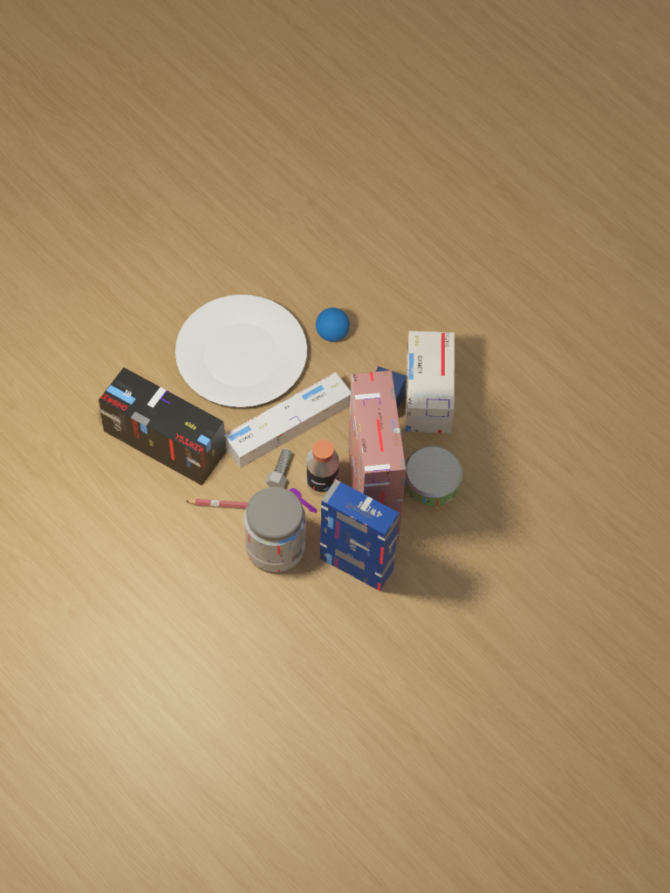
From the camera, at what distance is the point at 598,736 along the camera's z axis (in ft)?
8.63

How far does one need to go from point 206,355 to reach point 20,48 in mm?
675

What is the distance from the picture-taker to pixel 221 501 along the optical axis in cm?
278.2

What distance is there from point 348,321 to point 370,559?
1.384ft

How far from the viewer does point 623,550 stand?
2.77 meters

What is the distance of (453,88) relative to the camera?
3163 mm

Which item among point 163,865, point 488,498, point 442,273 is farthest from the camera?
point 442,273

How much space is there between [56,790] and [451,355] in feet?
2.77

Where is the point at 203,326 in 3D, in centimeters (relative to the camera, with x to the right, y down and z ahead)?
(-19.9, -18.1, 292.2)

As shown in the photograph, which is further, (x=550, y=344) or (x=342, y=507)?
(x=550, y=344)

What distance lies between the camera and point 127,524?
9.094ft

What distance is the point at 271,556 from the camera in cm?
269.0

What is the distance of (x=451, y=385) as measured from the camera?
280.9 cm

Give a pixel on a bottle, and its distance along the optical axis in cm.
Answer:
(322,467), 273.0 cm

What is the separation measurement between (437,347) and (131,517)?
512mm

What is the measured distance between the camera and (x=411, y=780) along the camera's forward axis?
259.6cm

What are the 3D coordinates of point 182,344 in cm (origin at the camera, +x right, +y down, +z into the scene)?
(-22.8, -15.3, 289.9)
